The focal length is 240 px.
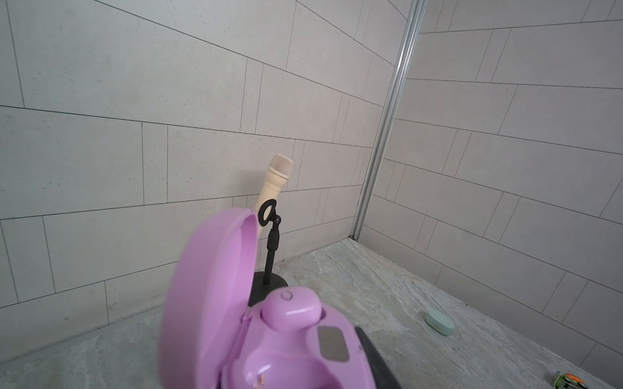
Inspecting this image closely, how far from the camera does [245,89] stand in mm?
468

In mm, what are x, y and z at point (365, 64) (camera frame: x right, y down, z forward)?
(151, -346, 708)

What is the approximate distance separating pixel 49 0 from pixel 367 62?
0.658 metres

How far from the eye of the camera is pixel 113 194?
36.1cm

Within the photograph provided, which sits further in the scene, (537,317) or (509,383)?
(537,317)

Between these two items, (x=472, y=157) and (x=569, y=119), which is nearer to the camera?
(x=569, y=119)

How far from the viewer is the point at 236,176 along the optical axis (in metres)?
0.515

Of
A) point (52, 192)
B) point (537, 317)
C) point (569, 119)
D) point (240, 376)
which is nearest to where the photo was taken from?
point (240, 376)

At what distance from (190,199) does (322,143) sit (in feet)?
1.243

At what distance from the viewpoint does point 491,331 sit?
610 millimetres

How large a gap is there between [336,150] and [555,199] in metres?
0.554

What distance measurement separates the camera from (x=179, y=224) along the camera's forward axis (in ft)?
1.493

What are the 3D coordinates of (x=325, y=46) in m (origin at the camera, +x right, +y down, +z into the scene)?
(0.031, -0.328, 0.580)

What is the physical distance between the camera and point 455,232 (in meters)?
0.765

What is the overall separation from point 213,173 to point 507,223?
772 millimetres

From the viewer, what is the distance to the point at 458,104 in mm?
736

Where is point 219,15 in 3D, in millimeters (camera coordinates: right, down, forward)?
(-154, -278, 397)

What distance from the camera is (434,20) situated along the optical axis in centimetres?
76.0

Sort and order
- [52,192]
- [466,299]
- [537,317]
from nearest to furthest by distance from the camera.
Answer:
1. [52,192]
2. [537,317]
3. [466,299]

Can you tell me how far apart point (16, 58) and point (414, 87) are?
2.903ft

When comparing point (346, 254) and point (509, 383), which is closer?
point (509, 383)

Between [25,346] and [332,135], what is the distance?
2.391ft

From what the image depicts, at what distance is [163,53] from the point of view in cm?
35.6
